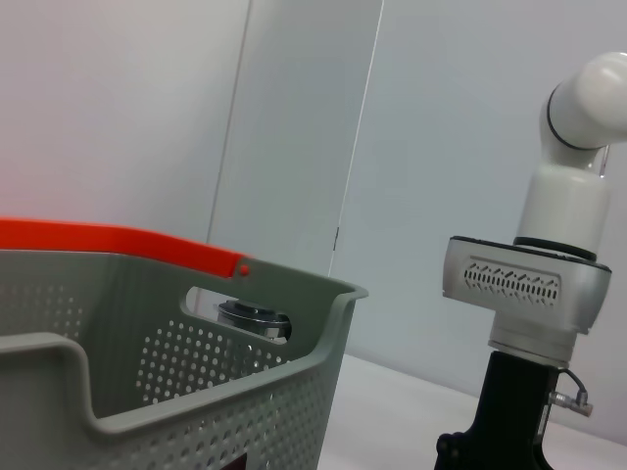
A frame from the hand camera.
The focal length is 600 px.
Input: Is the point at 355,188 or the point at 38,285 the nearer one?
Output: point at 38,285
Input: Is the point at 481,300 or the point at 389,293 the nearer one?
Output: point at 481,300
Input: Is the point at 388,241 or the point at 162,387 the nearer one?
Output: point at 162,387
Input: Say the depth of the point at 421,383. I need it in centimeters. Leave out the unit.
Output: 93.1
Input: how far between the point at 162,387 and the point at 389,293
I need it in centimeters. Leave out the unit.
Output: 55.5
Input: Determine the distance from the point at 388,241 to the point at 481,300. I need it in centimeters. Leave out the unit.
Output: 55.1
Input: How far do you reckon the point at 355,188 is from the point at 38,285, in centimeters? Leave out the unit.
Output: 65.2
